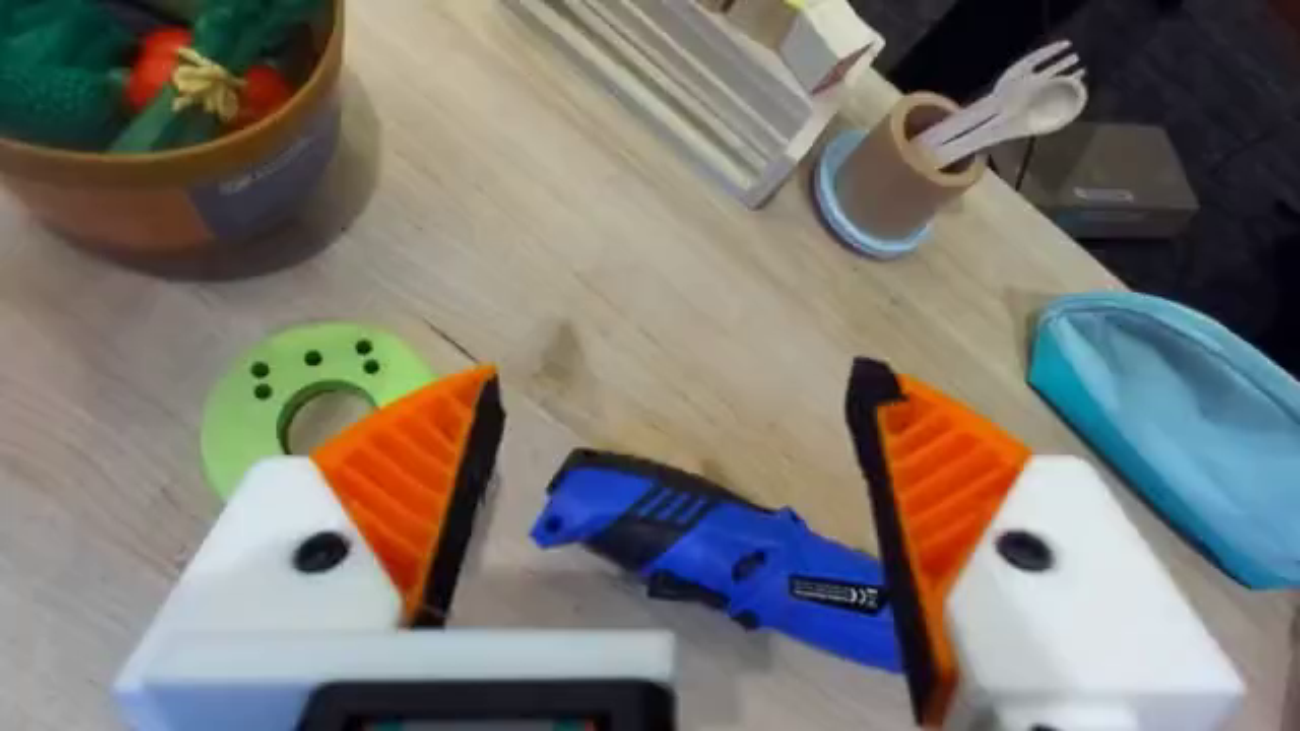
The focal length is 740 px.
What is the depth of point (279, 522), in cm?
12.1
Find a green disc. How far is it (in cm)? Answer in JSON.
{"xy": [307, 396], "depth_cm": 29.6}
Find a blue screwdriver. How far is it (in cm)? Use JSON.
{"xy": [722, 559], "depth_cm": 30.7}
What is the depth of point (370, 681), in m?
0.09
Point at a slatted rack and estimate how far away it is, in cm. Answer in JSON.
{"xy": [671, 72], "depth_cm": 39.3}
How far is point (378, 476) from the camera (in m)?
0.14
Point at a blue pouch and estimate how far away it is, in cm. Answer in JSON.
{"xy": [1158, 386], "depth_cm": 40.9}
